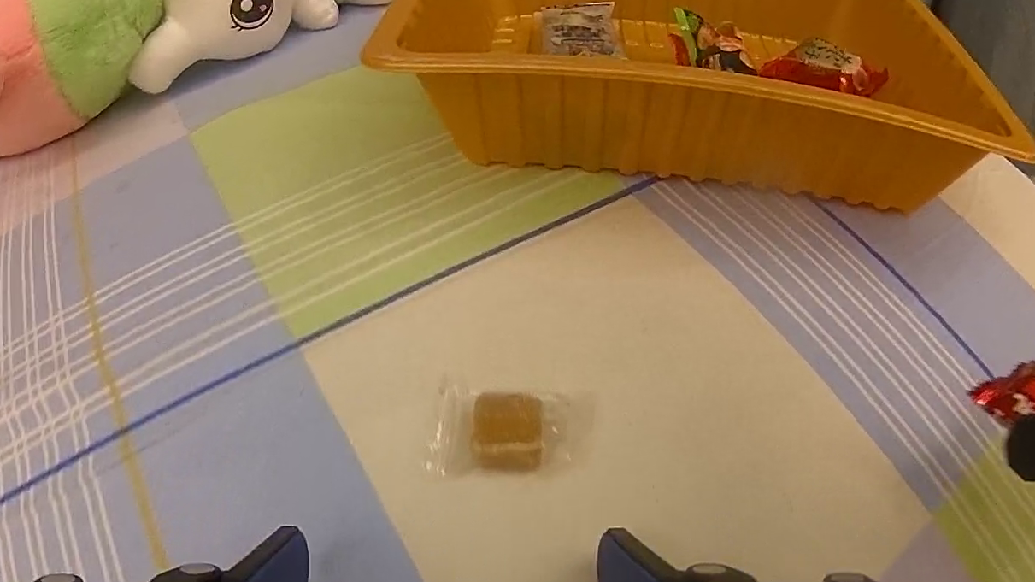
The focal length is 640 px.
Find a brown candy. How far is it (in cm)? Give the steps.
Location: (507, 422)
Edge pixels: (505, 472), (509, 392)
Size in pixels = √((509 - 505)² + (472 - 392)²) = 80 px
Physical size ≈ 2.4 cm
Depth = focal length · physical size / size in pixels = 640 · 2.4 / 80 = 19.2 cm
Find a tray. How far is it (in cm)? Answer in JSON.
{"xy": [693, 126], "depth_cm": 21.4}
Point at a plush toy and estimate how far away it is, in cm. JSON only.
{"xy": [129, 23], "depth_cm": 29.3}
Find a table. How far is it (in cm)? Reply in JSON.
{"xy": [642, 288], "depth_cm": 22.2}
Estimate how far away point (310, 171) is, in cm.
27.7
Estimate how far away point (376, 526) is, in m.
0.182
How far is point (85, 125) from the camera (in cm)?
34.1
